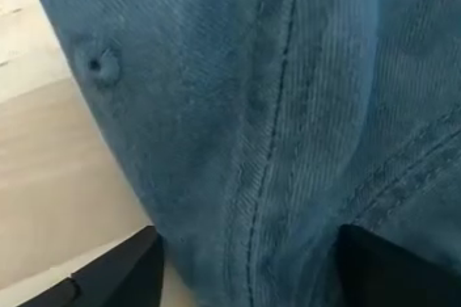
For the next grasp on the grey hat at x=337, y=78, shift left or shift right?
Right, no doubt.
